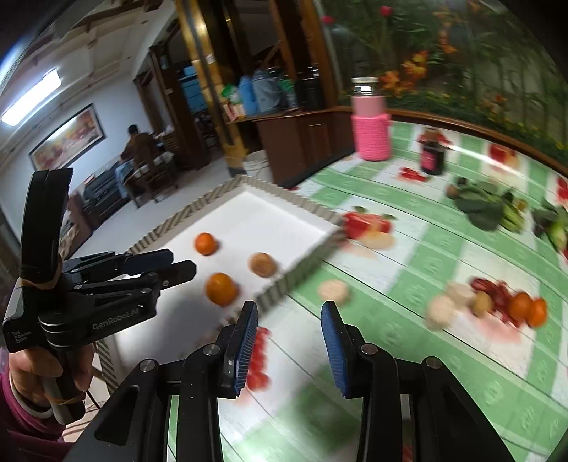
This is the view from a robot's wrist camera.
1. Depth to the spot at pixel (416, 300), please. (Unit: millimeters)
I'd estimate 188mm.
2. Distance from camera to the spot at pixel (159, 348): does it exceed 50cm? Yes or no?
No.
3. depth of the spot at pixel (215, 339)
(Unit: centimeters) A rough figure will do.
Maybe 17cm.
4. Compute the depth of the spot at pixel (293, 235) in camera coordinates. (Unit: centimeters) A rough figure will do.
It's roughly 29cm from the lens.
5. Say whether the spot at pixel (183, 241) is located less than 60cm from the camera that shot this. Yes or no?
Yes.
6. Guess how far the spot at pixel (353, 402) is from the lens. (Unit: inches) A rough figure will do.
Depth: 5in.
